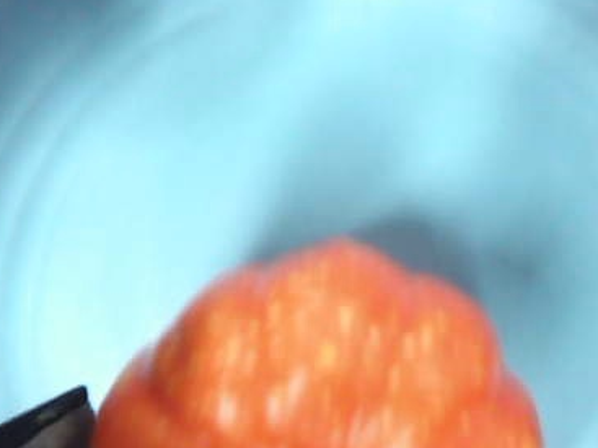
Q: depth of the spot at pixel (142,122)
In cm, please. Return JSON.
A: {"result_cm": 17.5}
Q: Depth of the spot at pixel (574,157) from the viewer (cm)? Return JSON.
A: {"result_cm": 16.3}
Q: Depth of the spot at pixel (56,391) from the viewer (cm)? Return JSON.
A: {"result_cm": 17.8}
